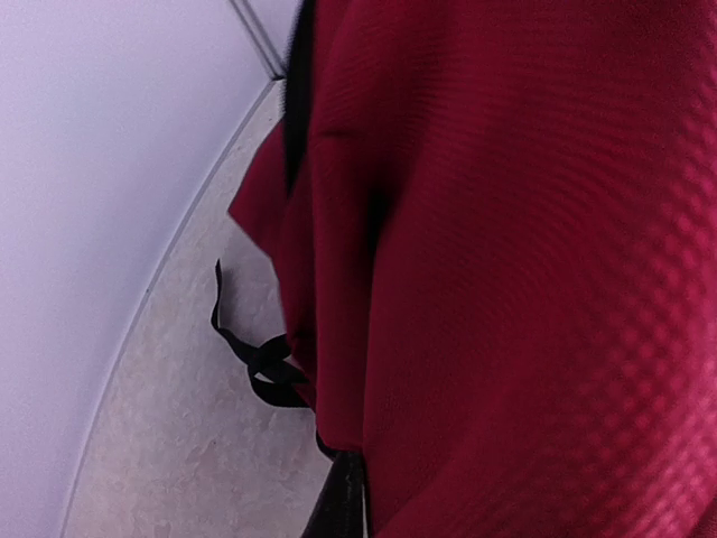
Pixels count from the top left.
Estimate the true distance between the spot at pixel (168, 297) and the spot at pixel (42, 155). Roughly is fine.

Just about 271 mm.

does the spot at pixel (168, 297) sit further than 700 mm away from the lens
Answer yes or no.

no

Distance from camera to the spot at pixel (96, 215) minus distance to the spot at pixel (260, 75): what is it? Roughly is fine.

About -271 mm.

